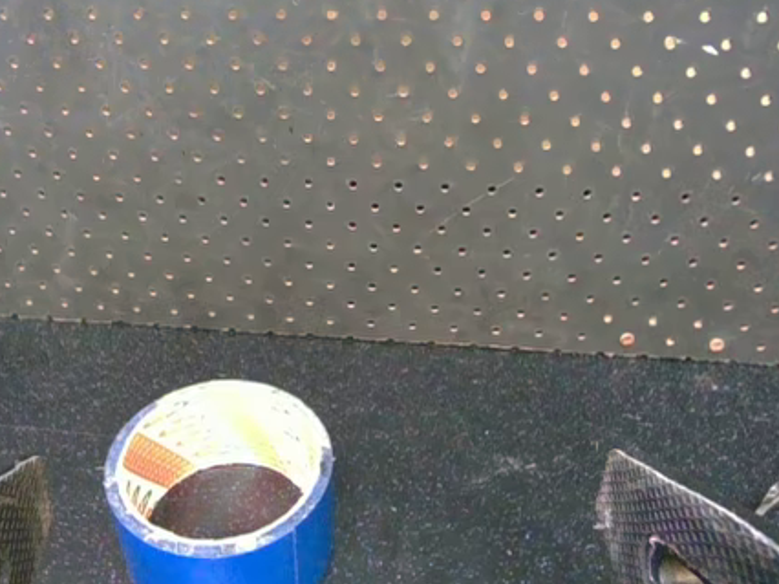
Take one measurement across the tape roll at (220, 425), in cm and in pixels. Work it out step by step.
True span ~ 8.5 cm
Edges: (106, 491), (331, 491)
Apparent span = 331 - 106 = 225 px
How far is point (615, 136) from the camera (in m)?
0.307
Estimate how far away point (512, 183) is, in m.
0.325
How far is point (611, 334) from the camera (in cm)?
35.6
